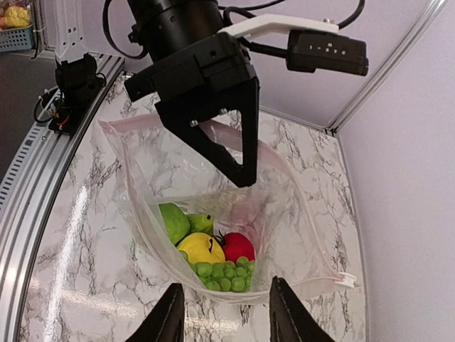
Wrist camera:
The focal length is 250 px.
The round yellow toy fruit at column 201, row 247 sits 24 cm from the gripper's fingertips.
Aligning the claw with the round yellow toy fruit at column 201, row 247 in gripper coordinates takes 3 cm to the left and 15 cm down.
